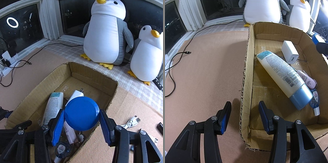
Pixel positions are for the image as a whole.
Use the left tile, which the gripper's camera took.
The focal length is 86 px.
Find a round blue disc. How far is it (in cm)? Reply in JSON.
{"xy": [81, 113], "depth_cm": 11.0}
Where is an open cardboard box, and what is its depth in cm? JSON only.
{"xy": [92, 72], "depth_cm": 22.3}
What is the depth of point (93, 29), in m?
0.24
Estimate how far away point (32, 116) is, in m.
0.21
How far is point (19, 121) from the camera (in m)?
0.17
